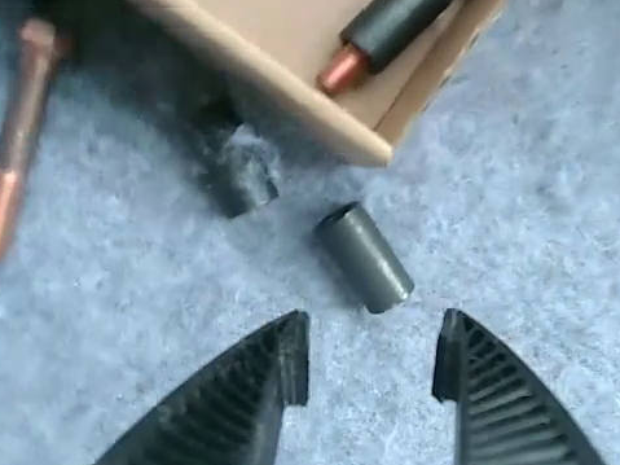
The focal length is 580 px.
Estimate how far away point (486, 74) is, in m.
0.203
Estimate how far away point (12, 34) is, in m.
0.176
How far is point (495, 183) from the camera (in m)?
0.206
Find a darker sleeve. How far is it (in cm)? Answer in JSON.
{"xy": [237, 178], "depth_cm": 17.5}
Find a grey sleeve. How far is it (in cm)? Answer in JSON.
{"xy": [364, 257], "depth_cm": 18.5}
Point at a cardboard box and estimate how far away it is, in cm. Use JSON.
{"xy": [201, 26], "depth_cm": 13.6}
